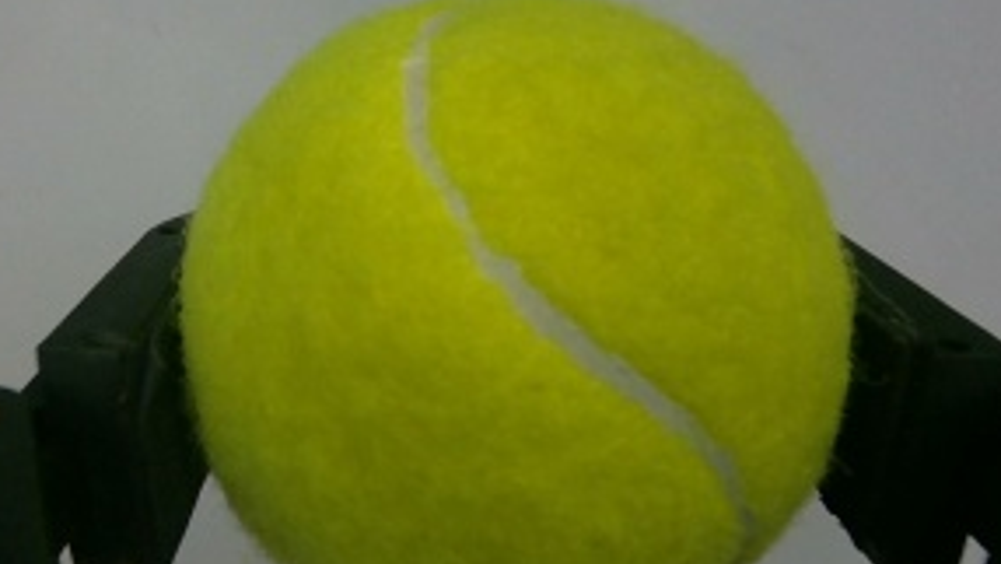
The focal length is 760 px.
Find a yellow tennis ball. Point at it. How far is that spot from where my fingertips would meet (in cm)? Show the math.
Where the fingertips would meet: at (482, 257), depth ≈ 11.2 cm
Yellow tennis ball: at (519, 285), depth ≈ 5.2 cm
Forward = object depth - fingertip depth = 5.2 - 11.2 = -6.0 cm
Right of the fingertips ≈ -0.2 cm
Down from the fingertips ≈ -0.2 cm
Total distance = √(forward² + right² + down²) = √((-6.0)² + (-0.2)² + (-0.2)²) = 6.0 cm
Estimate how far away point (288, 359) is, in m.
0.056
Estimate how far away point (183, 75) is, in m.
0.214
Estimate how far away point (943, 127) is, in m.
0.222
